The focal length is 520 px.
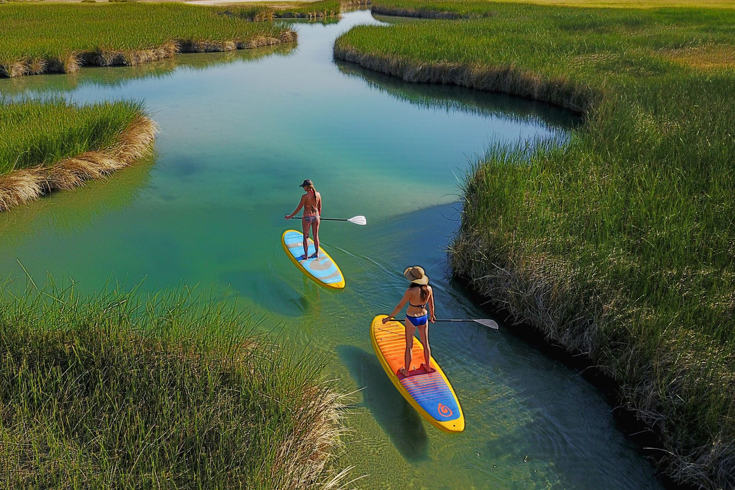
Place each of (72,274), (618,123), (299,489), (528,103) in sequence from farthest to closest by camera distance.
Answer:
1. (528,103)
2. (618,123)
3. (72,274)
4. (299,489)

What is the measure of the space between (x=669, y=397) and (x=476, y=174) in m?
4.84

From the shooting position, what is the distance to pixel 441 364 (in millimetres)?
6102

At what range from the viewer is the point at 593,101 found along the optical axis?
1472 centimetres

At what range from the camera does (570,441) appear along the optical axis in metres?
5.07

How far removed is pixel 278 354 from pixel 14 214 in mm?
6749

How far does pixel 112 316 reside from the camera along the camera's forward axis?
5.06 m

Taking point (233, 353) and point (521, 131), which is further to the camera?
point (521, 131)

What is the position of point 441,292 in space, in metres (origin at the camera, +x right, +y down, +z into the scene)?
(1.07, 0.68, 7.53)

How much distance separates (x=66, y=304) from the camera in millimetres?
4973

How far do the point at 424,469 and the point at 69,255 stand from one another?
257 inches

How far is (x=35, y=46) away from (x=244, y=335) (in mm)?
21213

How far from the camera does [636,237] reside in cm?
673

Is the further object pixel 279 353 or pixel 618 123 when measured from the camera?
pixel 618 123

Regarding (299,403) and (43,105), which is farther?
(43,105)

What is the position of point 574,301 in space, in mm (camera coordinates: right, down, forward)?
(2427, 665, 6121)

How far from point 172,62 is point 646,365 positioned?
23473mm

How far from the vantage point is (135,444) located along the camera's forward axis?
12.9ft

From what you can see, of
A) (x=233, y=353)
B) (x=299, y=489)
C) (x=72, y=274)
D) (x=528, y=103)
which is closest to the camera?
(x=299, y=489)

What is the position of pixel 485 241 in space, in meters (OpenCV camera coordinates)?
(1.64, -0.04, 7.26)

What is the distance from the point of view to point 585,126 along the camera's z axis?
40.5ft

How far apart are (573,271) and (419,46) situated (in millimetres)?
17197

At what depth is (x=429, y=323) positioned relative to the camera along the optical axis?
683 cm
